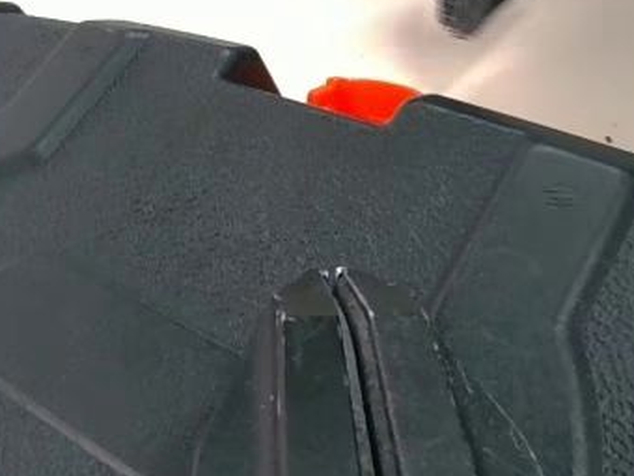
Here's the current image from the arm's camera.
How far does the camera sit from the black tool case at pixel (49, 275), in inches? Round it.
5 in.
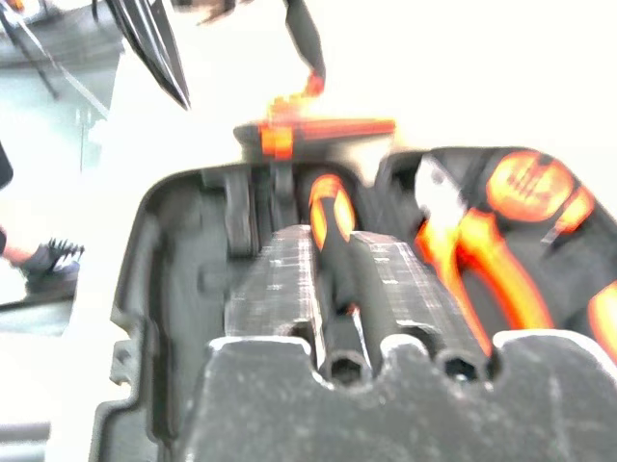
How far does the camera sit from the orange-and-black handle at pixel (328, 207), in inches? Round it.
9 in.
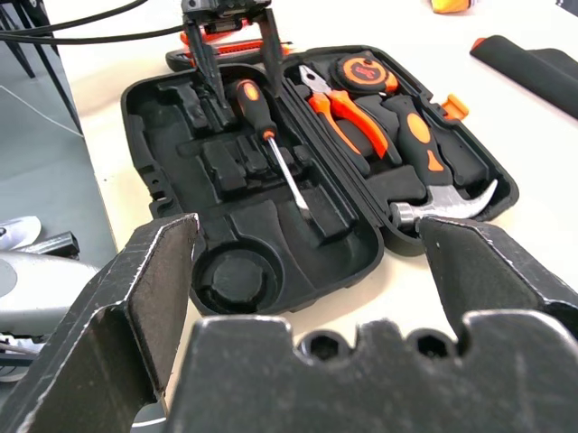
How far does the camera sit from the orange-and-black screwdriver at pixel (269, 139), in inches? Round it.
12 in.
